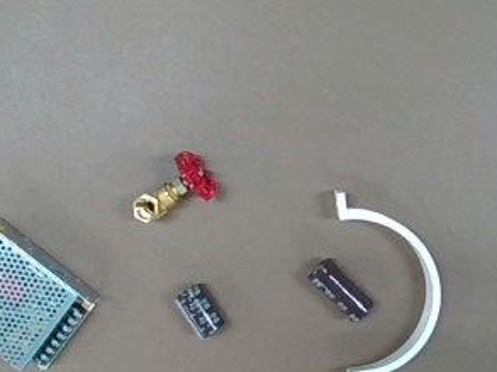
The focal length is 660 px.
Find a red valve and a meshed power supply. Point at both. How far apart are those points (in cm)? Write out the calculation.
Red valve: pixel (195, 177), depth ≈ 59.5 cm
Meshed power supply: pixel (7, 294), depth ≈ 62.7 cm
Gap across the image ≈ 21.2 cm
Depth gap = 62.7 − 59.5 = 3.2 cm
Straight-line distance = √(gap across the image² + depth gap²) = √(21.2² + 3.2²) = 21.4 cm
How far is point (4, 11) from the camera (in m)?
0.631
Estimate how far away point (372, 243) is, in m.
0.639
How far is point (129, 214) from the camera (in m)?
0.647
